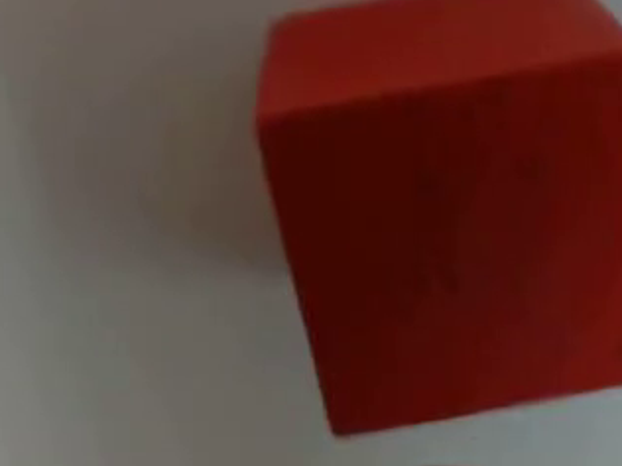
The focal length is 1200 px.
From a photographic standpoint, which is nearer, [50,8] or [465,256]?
[465,256]

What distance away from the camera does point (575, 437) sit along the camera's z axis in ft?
0.742

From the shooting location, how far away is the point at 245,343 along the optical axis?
0.725 feet

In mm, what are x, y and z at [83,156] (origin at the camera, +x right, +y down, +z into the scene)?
(-39, -13, 208)

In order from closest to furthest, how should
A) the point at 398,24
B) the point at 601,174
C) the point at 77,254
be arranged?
the point at 601,174 < the point at 398,24 < the point at 77,254

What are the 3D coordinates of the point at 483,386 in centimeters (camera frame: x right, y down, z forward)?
(2.4, 2.1, 16.5)

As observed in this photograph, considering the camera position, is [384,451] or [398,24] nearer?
[398,24]

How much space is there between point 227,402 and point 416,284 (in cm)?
7.7

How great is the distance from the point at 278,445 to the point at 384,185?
0.090 m

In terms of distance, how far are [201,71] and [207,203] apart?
0.024 meters

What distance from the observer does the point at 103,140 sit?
207 millimetres

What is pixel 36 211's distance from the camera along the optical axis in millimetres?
212

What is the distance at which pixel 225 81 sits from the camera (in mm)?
202

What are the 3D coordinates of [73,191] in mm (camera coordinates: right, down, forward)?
(-41, -7, 211)

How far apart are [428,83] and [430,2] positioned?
1.58 inches

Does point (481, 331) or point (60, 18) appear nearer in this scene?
point (481, 331)

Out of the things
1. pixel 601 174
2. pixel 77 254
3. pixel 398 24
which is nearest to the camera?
pixel 601 174

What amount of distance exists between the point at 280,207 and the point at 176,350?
7.4 cm

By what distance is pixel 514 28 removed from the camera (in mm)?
165

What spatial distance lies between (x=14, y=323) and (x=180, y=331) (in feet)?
0.097

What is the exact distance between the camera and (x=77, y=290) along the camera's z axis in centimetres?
21.8

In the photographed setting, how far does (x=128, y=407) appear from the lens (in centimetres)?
22.7

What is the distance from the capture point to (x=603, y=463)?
0.228m
